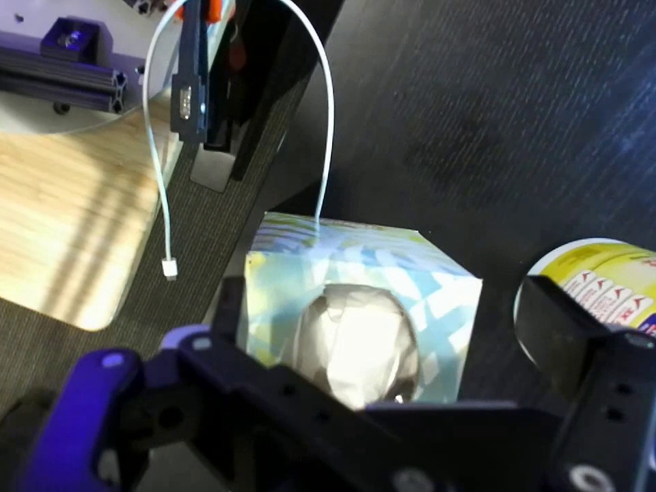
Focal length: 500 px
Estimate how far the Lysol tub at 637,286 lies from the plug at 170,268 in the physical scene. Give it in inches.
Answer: Roughly 11.6 inches.
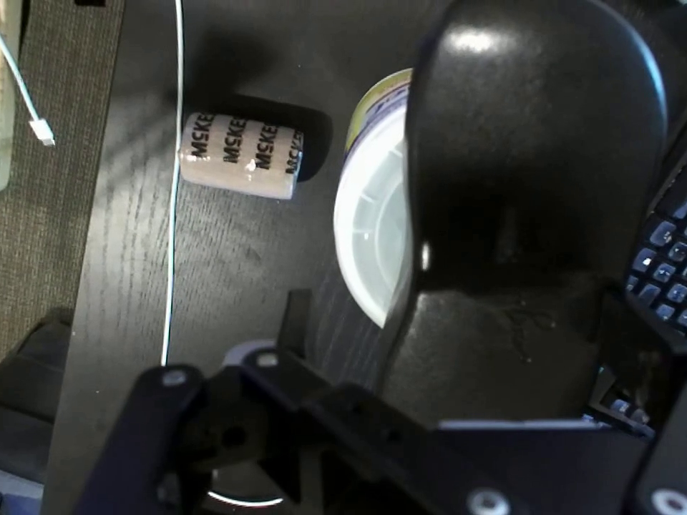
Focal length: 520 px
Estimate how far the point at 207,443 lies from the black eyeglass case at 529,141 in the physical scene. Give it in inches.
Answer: Roughly 4.3 inches.
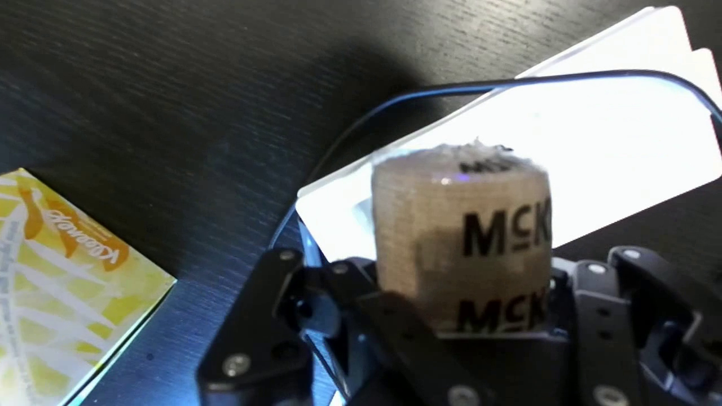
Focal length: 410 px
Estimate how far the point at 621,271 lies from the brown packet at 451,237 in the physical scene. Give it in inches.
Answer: Roughly 2.3 inches.
